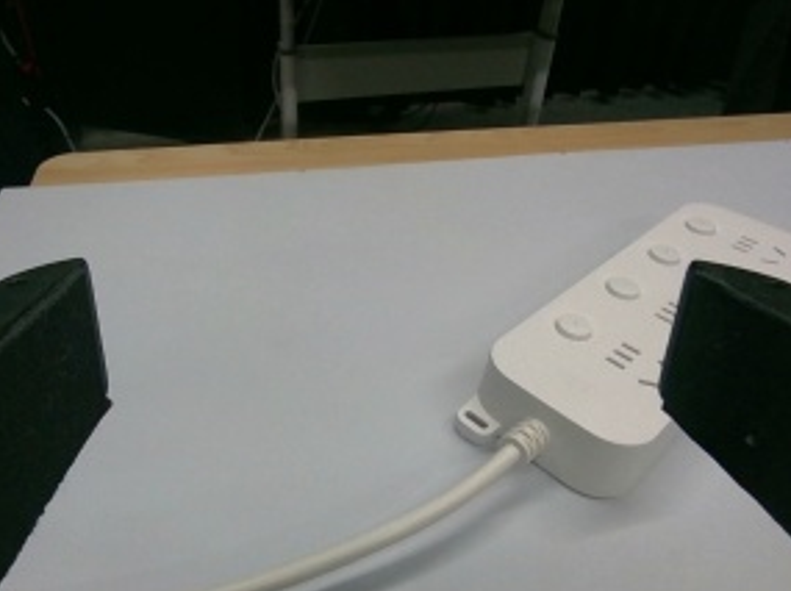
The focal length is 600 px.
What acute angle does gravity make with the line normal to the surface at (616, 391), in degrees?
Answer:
0°
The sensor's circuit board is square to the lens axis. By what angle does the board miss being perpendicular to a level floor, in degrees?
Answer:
37°
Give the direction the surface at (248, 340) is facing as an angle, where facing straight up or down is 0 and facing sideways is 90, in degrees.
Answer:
0°
